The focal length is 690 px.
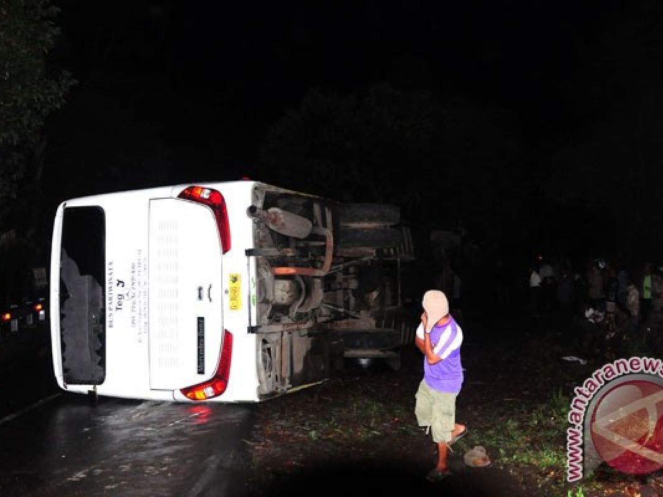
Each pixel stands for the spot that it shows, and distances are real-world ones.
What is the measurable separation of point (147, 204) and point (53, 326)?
6.45 feet

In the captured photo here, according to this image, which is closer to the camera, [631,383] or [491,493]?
[491,493]

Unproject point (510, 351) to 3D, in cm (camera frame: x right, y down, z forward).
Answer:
(351, 203, 1356)

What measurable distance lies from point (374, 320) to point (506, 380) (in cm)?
227

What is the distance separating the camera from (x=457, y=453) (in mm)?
6805

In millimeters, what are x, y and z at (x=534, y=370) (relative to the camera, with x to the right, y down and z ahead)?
(3334, 2004, 11344)

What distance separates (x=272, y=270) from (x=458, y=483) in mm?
3031

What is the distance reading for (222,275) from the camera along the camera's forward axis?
23.6 feet

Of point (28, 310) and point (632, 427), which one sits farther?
point (28, 310)

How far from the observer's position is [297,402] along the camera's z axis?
9192 mm

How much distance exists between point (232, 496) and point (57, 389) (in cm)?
632

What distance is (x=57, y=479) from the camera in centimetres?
622

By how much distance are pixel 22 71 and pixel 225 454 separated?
7.89 m

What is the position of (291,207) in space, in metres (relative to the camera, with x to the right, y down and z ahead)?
(-0.49, -0.50, 8.55)

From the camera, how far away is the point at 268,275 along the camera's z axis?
24.8 ft

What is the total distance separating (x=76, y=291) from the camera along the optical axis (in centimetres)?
793

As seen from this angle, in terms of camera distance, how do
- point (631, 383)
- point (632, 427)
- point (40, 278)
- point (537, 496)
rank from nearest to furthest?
point (537, 496) < point (632, 427) < point (631, 383) < point (40, 278)

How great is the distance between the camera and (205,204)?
7.26 meters

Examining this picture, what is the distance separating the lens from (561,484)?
5.72 m

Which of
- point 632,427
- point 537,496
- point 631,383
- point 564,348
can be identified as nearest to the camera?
point 537,496

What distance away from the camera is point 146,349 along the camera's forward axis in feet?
24.3

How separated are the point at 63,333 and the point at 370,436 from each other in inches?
145

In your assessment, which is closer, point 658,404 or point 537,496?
point 537,496
